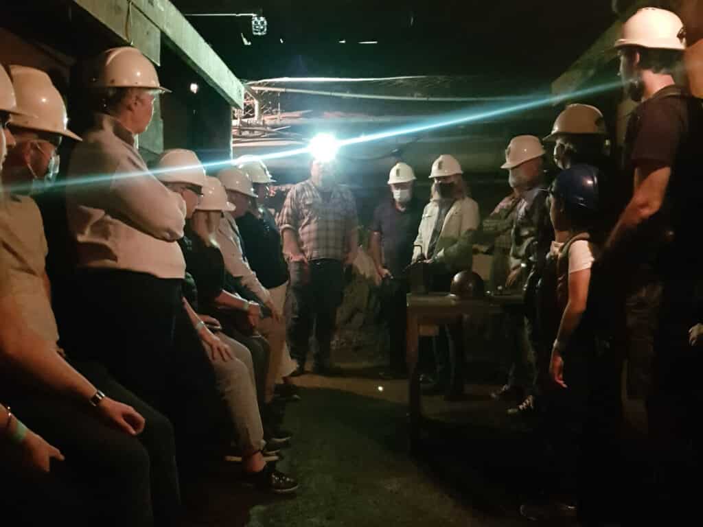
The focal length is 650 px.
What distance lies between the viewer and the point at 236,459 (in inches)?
162

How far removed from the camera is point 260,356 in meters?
4.61

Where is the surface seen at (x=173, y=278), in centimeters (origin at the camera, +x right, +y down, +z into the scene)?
(-82, 7, 301)

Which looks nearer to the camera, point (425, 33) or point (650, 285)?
point (650, 285)

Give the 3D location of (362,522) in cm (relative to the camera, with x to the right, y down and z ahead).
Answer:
(5, 133, 336)

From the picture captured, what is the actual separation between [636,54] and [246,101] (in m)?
6.70

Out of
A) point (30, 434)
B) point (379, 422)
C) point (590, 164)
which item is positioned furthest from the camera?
point (379, 422)

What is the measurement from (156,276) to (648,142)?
7.15 feet

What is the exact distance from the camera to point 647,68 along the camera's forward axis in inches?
117

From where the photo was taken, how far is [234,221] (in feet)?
16.9

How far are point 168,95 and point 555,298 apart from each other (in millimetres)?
3824

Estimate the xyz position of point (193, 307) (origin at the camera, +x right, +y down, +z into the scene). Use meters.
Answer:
(-0.91, 0.25, 3.76)

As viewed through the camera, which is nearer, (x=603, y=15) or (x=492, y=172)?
(x=603, y=15)

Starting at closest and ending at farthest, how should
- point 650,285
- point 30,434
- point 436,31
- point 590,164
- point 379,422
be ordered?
point 30,434, point 650,285, point 590,164, point 379,422, point 436,31

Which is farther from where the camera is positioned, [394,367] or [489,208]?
[489,208]

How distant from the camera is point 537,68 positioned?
309 inches

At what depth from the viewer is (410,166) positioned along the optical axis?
840cm

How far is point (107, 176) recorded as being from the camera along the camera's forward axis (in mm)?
2812

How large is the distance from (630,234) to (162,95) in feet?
13.1

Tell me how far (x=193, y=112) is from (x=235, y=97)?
46cm

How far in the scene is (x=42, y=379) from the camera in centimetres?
225

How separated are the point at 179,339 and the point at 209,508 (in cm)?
96

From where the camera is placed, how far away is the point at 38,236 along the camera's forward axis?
256 centimetres
